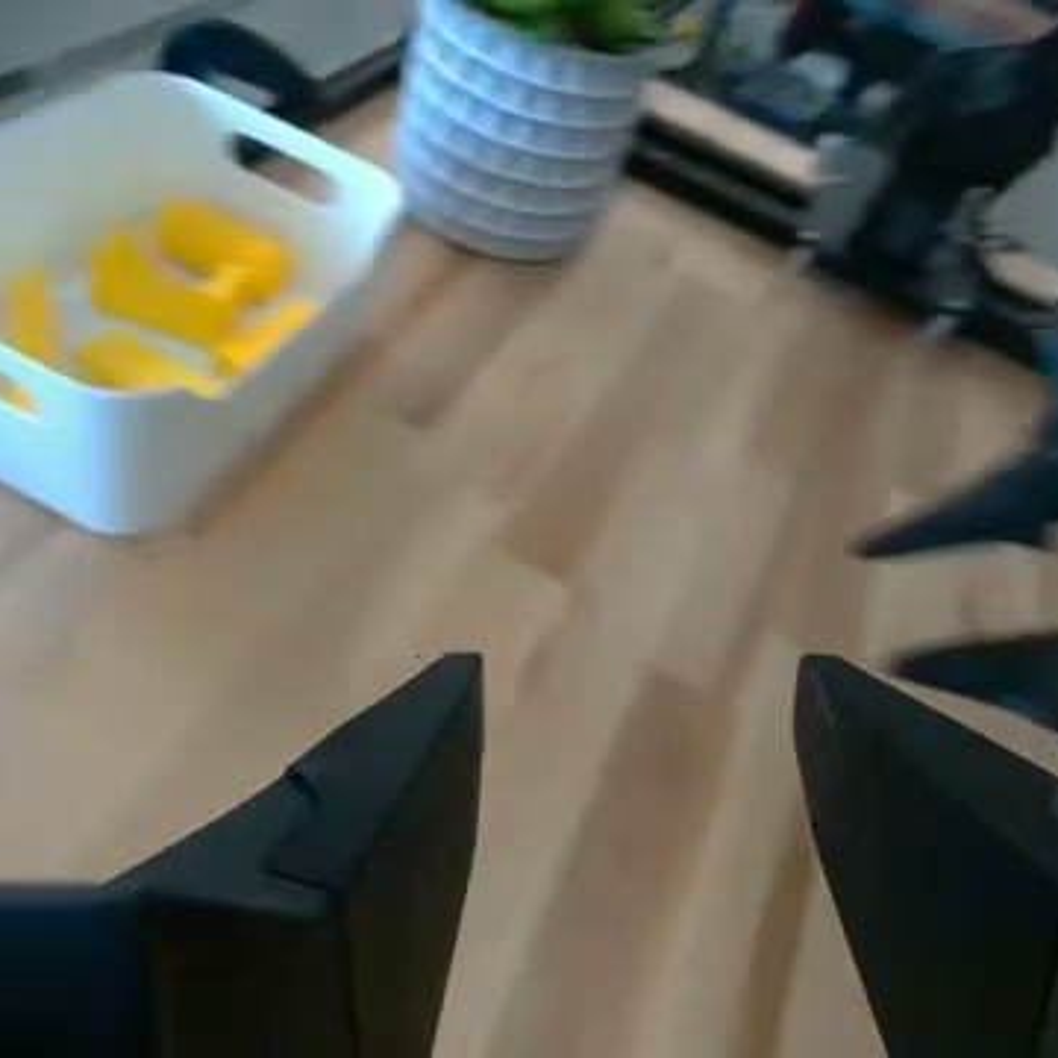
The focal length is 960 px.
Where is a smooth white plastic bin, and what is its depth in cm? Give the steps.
Location: (4, 204)
Opposite edges: (53, 103), (217, 484)
Apparent size = √((217 - 53)² + (484 - 103)²) = 415 px
True size ≈ 17.7 cm
Depth = focal length × true size / apparent size = 960 × 17.7 / 415 = 40.9 cm
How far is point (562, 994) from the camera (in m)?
0.301
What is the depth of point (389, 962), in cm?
6.6
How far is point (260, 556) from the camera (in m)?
0.378
